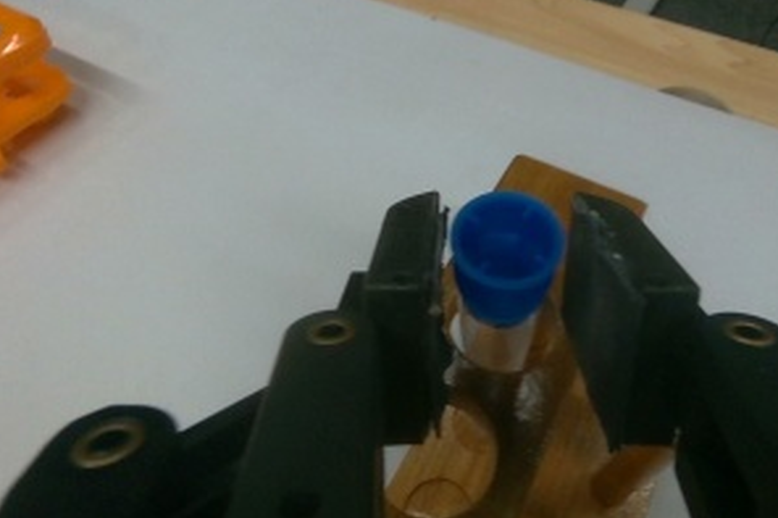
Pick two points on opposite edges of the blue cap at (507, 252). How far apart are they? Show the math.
Real size ≈ 1.6 cm
Edges: (507, 193), (507, 324)
Apparent size = 324 - 193 = 131 px
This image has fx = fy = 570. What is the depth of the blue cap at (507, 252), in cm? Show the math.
Depth = focal length × real size / apparent size = 570 × 1.6 / 131 = 7.0 cm
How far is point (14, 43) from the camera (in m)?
0.240
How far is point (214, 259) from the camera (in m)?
0.228
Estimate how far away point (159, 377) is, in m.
0.198
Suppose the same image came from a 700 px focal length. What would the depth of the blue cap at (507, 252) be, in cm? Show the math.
Depth = focal length × real size / apparent size = 700 × 1.6 / 131 = 8.5 cm
